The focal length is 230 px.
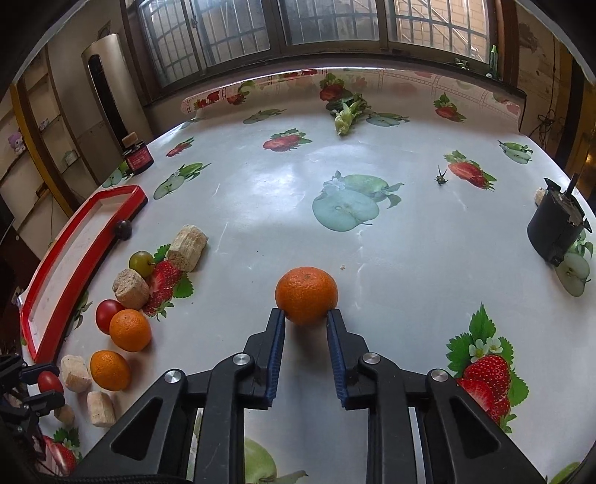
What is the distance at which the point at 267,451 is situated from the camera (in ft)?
0.306

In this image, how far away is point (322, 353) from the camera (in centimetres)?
12.8

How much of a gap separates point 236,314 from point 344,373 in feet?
0.328

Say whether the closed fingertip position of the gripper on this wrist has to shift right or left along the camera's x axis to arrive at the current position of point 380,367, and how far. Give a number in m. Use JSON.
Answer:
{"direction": "right", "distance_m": 0.026}

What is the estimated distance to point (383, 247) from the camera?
0.558 feet

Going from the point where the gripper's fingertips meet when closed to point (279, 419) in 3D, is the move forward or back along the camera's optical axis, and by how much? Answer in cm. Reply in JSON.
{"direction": "back", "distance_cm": 2.4}

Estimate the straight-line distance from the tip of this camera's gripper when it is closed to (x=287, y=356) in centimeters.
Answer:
2.7

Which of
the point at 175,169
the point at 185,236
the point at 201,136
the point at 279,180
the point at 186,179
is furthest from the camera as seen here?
the point at 201,136

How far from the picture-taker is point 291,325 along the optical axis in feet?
0.467

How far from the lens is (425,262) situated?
0.510 ft

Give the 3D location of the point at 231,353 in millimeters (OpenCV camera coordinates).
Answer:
(-47, 63, 134)

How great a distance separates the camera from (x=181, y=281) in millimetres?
177

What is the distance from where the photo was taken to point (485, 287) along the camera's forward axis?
0.132 metres

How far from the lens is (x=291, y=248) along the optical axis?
182 mm

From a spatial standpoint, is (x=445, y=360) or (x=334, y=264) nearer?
(x=445, y=360)

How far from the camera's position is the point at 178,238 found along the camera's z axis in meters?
0.175

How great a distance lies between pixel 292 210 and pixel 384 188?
0.095 metres

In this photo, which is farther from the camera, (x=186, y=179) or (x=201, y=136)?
(x=201, y=136)

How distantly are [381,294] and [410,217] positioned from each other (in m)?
0.083

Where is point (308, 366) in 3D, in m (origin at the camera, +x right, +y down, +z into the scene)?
(0.003, 0.065, 0.124)

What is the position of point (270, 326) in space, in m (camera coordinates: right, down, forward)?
(-0.015, 0.032, 0.100)

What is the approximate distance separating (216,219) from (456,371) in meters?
0.240

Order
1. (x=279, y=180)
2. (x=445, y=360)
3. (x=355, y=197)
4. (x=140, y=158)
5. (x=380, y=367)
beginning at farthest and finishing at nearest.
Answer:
(x=140, y=158) > (x=279, y=180) > (x=355, y=197) > (x=445, y=360) > (x=380, y=367)

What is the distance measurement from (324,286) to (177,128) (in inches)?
25.76

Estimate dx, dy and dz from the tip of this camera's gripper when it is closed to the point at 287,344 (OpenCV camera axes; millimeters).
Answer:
(-11, 18, 6)

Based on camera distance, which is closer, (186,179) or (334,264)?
(334,264)

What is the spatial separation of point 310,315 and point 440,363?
86mm
